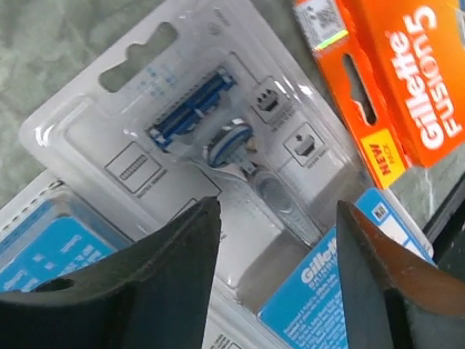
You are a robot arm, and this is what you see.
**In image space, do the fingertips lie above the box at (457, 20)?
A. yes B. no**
B

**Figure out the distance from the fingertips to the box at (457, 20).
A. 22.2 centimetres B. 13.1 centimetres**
B

